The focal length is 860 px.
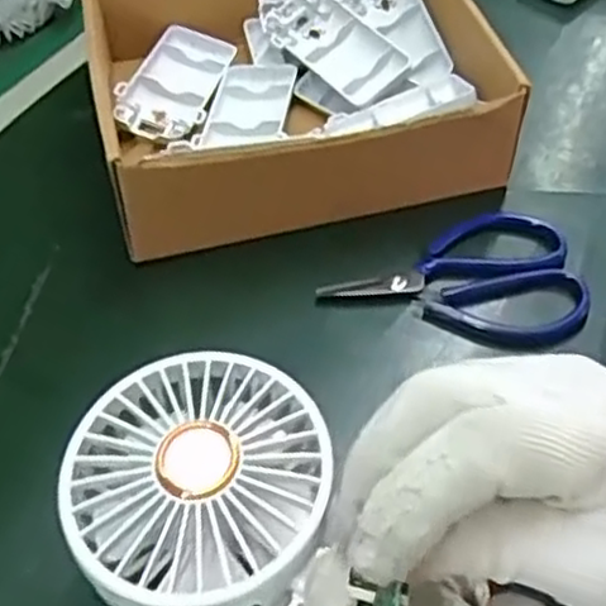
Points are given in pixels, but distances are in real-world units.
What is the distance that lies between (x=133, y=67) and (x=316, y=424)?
314mm

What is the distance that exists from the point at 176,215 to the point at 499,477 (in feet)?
0.724

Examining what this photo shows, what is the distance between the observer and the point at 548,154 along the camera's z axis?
1.546 ft

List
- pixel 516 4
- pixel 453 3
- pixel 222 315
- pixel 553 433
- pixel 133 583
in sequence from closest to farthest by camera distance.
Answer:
pixel 553 433 → pixel 133 583 → pixel 222 315 → pixel 453 3 → pixel 516 4

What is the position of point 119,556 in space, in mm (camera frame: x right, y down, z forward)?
(-55, 75, 282)

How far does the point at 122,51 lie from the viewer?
0.518 metres

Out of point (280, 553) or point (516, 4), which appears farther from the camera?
point (516, 4)

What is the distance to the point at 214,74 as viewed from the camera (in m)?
0.515

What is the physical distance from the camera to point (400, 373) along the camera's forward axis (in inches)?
15.46

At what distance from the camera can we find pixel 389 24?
51.4 centimetres

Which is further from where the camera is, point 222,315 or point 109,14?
point 109,14

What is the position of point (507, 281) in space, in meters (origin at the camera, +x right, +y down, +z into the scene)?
(0.102, -0.011, 0.423)

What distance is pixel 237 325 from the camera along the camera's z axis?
16.14 inches

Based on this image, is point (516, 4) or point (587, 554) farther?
point (516, 4)

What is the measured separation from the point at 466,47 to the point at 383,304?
6.34 inches

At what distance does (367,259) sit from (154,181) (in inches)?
4.58

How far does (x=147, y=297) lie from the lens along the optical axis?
42.2cm

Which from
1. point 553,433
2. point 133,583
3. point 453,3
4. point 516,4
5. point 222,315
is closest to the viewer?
point 553,433

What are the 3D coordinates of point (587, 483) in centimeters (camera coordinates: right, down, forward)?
(8.0, 5.0, 24.7)

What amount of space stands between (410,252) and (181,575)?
21.4cm

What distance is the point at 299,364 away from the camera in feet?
1.298

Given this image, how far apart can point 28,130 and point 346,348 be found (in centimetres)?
22.3

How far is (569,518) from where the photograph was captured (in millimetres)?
256
